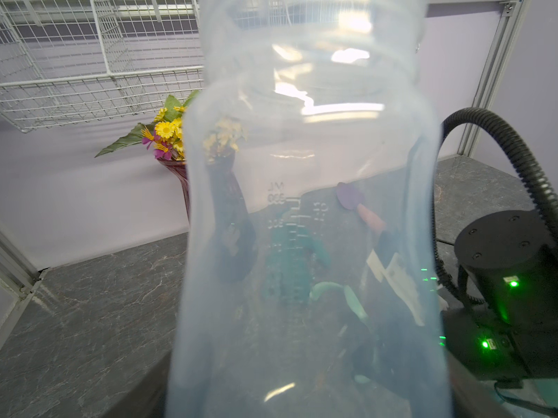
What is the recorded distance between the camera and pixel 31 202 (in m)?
0.470

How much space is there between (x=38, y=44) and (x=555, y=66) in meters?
1.025

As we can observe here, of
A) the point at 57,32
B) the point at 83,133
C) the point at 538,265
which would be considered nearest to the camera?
the point at 538,265

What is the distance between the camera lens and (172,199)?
0.538 metres

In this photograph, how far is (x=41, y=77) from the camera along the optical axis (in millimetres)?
400

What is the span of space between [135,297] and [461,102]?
933 millimetres

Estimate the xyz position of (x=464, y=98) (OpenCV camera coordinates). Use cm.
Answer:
(56.1, -31.2, 65.3)

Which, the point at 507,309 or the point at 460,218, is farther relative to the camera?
the point at 460,218

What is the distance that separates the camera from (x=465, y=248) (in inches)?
5.94

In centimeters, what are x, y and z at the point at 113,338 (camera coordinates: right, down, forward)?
(-23.9, 17.7, 37.0)

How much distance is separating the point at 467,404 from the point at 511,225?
0.140 m

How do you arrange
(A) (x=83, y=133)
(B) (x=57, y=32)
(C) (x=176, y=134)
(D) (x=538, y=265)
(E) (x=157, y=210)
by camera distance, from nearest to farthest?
1. (D) (x=538, y=265)
2. (C) (x=176, y=134)
3. (B) (x=57, y=32)
4. (A) (x=83, y=133)
5. (E) (x=157, y=210)

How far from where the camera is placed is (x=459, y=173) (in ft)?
2.059

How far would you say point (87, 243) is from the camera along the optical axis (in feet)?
1.745

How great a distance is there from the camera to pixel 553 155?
51.8 cm

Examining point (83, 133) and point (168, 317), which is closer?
point (168, 317)

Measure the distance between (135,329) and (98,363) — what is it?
0.050 metres

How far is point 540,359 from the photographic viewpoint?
141mm

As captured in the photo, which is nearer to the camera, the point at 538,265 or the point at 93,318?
the point at 538,265

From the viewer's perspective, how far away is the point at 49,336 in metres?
0.387

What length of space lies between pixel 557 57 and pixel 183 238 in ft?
3.114

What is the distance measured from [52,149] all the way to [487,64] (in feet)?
3.414

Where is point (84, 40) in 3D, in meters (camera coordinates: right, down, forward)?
(-0.297, -0.243, 0.390)
